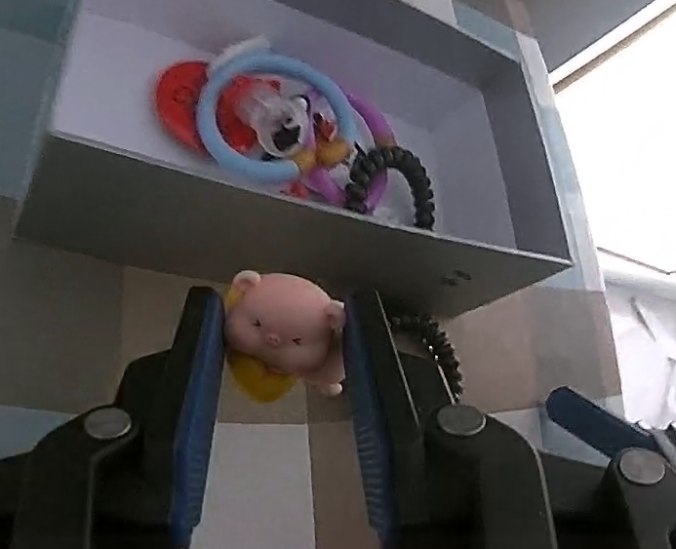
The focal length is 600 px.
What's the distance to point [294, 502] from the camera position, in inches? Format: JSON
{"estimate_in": 7.4}

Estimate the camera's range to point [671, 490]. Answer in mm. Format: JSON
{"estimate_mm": 69}

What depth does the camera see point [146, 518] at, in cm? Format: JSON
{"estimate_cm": 7.1}

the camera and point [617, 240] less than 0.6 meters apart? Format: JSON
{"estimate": false}

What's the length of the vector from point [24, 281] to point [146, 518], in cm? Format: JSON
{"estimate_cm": 11.3}

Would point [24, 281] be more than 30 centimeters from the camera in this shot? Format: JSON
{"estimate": false}

